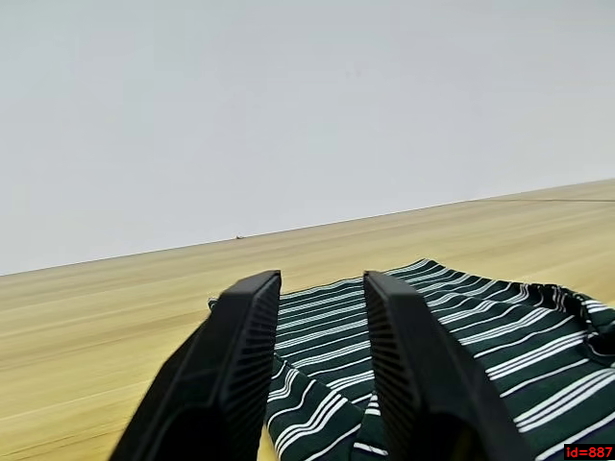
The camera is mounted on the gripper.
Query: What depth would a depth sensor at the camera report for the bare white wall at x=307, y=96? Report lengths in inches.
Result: About 24.9 inches
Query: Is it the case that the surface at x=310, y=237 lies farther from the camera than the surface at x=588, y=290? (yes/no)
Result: Yes
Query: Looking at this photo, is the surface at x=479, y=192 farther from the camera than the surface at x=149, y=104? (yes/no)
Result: Yes
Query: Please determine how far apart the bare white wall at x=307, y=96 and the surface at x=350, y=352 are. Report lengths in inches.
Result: About 22.5 inches
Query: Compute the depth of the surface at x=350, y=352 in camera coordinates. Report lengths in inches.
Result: About 9.6 inches
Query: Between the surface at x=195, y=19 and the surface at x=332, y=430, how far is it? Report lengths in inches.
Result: About 27.8 inches
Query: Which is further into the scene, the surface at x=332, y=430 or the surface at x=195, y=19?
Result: The surface at x=195, y=19
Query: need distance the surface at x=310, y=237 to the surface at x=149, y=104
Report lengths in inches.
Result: About 16.1 inches
